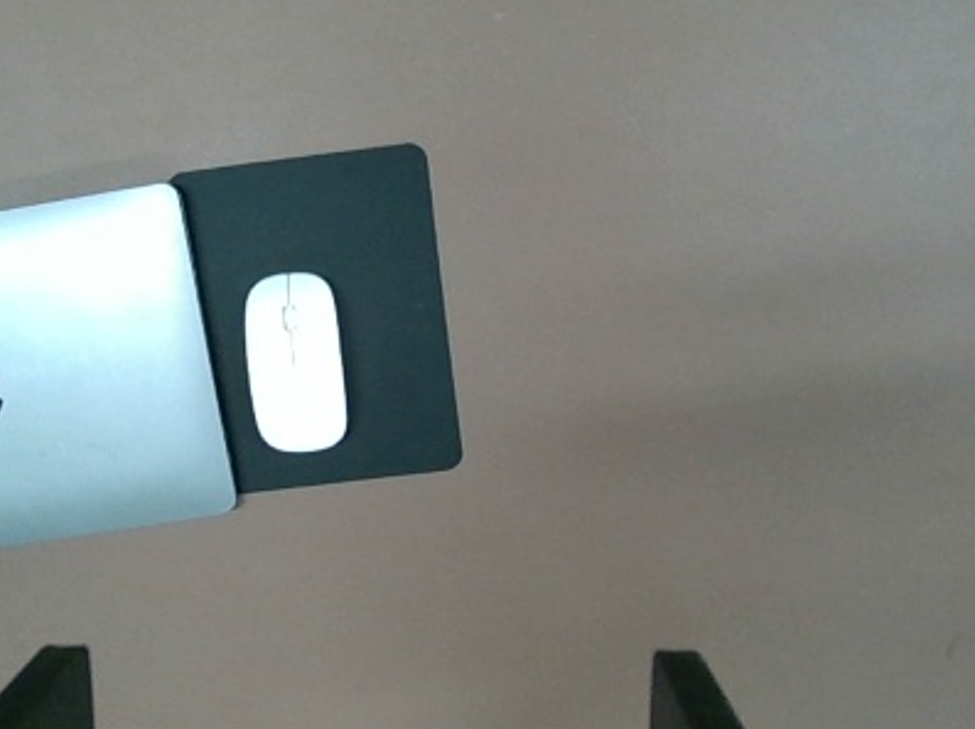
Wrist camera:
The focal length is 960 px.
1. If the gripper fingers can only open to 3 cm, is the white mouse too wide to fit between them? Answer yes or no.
yes
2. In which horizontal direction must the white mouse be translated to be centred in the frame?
right
